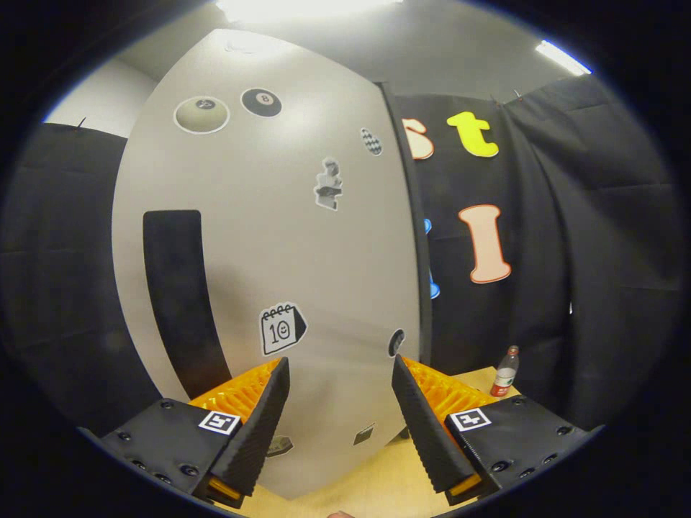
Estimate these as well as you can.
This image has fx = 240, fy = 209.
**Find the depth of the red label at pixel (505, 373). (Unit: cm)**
42.8 centimeters

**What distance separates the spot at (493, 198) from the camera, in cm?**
67.2 centimeters

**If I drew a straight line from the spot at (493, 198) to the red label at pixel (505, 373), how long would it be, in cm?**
62.7 centimeters

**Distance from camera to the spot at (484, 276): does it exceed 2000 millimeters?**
no

